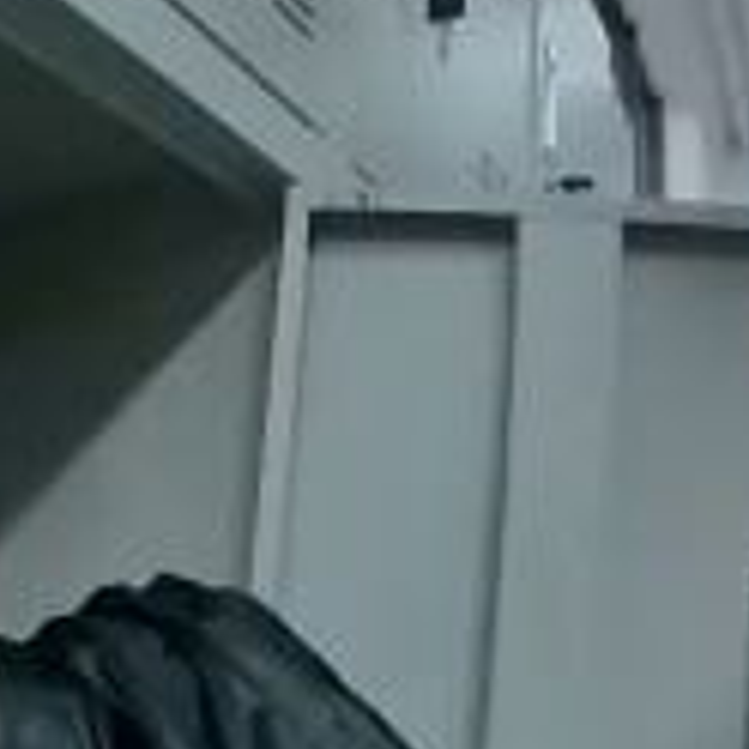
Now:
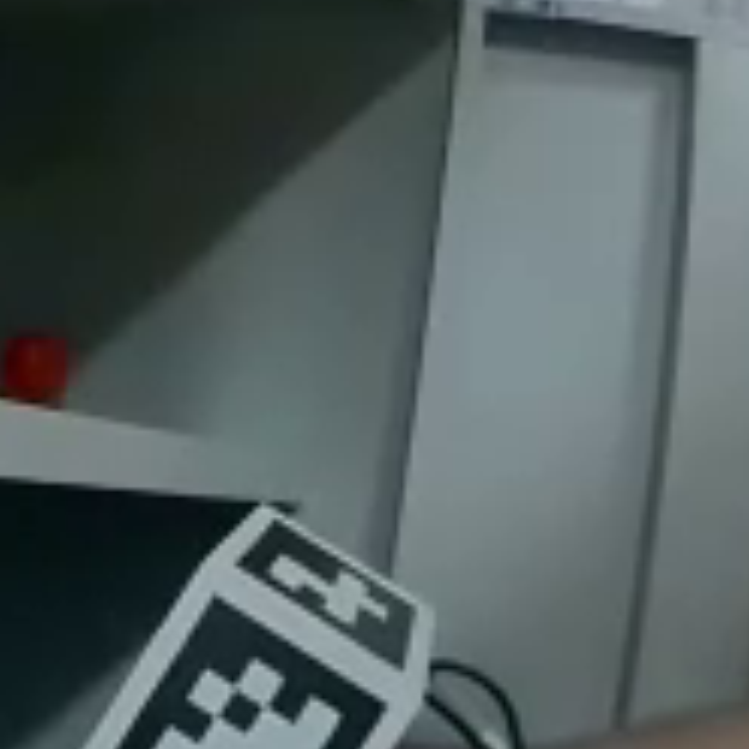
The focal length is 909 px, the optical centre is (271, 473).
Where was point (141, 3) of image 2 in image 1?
[23, 208]
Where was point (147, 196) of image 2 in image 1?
[35, 391]
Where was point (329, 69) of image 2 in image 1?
[180, 267]
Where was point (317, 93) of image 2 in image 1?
[171, 290]
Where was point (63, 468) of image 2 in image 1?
out of view
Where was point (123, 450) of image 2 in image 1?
out of view
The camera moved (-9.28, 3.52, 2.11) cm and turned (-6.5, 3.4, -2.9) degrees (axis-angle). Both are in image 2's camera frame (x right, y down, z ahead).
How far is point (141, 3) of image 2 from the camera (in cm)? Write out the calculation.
Same point in image 1: (23, 208)
Lens distortion: too large to triangulate
Depth ≈ 45.0 cm
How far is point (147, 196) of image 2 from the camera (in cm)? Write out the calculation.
Same point in image 1: (35, 391)
Lens distortion: too large to triangulate
Depth ≈ 45.9 cm
